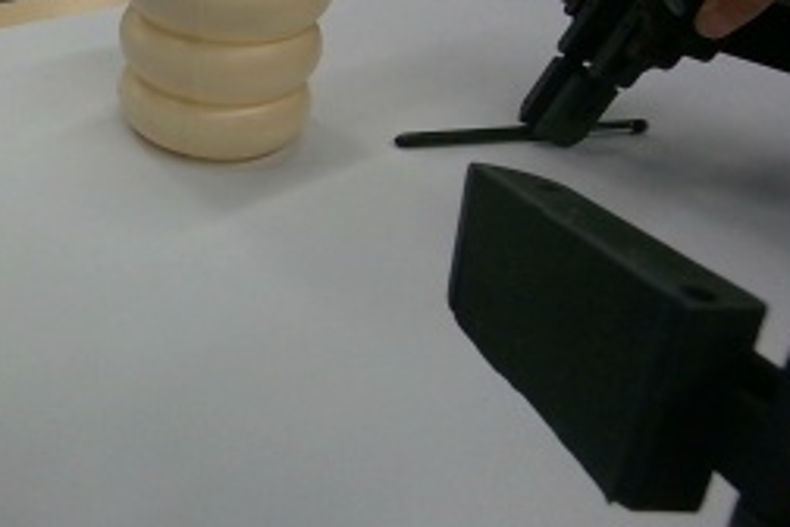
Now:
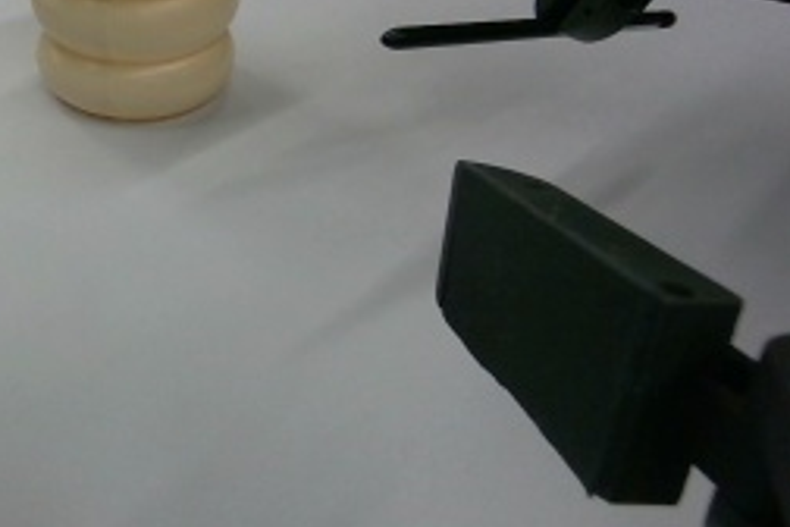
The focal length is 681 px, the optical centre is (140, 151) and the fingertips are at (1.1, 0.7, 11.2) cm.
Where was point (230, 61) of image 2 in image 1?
[306, 111]
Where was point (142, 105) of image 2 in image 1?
[218, 145]
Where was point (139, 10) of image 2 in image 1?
[225, 55]
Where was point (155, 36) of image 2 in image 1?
[238, 80]
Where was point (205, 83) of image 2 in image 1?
[281, 130]
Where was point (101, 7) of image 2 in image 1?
[189, 48]
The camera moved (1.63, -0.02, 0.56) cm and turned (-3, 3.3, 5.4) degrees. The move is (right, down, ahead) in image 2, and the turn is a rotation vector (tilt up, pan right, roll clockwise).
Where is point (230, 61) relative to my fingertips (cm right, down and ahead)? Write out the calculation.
In image 1: (306, 111)
Lens distortion: small
Corrected for the turn = (306, 111) rotated by (3, -3.3, -5.4) degrees = (260, 62)
Parallax in x = 260 - 230 = 30 px
Pixels from centre = 260 - 140 = 120 px
Depth = (focal length × move right - pixels from centre × move ahead) / parallax = (681 × 1.63 - 120 × 0.56) / 30 = (1110.03 - 67.2) / 30 = 1042.83 / 30 = 34.8 cm
Right of the camera = (x - centre x) × depth / focal length = (230 - 140) × 34.8 / 681 = 4.6 cm
Down from the camera = (y - centre y) × depth / focal length = (61 - 151) × 34.8 / 681 = -4.6 cm
Offset = (right, down, depth) - fingertips = (4.6, -4.6, 34.8) - (1.1, 0.7, 11.2) = (3.5, -5.3, 23.6) cm
If I closed now, would that point be between the fingertips? no
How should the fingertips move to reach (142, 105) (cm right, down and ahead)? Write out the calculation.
In image 1: (218, 145)
Lens distortion: small
Corrected for the turn = (218, 145) rotated by (3, -3.3, -5.4) degrees = (176, 104)
Parallax in x = 176 - 142 = 34 px
Pixels from centre = 176 - 140 = 36 px
Depth = (focal length × move right - pixels from centre × move ahead) / parallax = (681 × 1.63 - 36 × 0.56) / 34 = (1110.03 - 20.16) / 34 = 1089.87 / 34 = 32.1 cm
Right of the camera = (x - centre x) × depth / focal length = (142 - 140) × 32.1 / 681 = 0.1 cm
Down from the camera = (y - centre y) × depth / focal length = (105 - 151) × 32.1 / 681 = -2.2 cm
Offset = (right, down, depth) - fingertips = (0.1, -2.2, 32.1) - (1.1, 0.7, 11.2) = (-1.0, -2.9, 20.9) cm
If I closed now, would that point be between the fingertips? no
